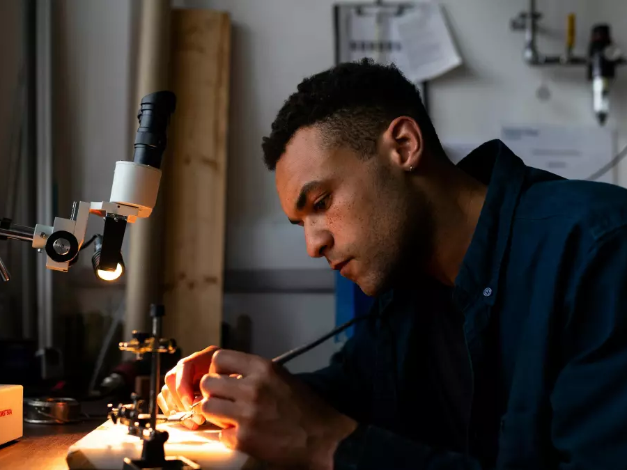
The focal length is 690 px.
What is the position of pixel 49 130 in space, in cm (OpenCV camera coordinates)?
(-80, -32, 205)

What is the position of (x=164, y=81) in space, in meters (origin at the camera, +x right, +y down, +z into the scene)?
(-0.46, -0.47, 2.08)

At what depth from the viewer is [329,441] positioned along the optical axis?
0.93m

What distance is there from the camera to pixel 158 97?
3.12 ft

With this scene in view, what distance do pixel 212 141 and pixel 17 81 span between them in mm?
618

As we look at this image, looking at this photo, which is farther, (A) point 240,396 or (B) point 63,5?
(B) point 63,5

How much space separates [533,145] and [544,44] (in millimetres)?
348

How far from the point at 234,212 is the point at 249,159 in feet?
0.60

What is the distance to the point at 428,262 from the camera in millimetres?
1242

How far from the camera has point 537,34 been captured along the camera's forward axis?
233cm

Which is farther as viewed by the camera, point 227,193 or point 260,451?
point 227,193

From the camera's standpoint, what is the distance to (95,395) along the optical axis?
1.51m

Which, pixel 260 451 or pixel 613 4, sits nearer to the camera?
pixel 260 451

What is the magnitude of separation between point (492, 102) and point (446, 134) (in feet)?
0.62

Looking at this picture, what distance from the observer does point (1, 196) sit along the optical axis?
2029mm

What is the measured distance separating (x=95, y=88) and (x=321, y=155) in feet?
4.09

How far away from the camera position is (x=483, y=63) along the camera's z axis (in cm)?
232

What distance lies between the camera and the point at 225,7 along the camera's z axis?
2283 millimetres

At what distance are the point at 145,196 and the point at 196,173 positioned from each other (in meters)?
1.20

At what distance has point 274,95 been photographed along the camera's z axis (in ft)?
7.42

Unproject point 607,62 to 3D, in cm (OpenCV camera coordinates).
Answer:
(92, -54, 222)
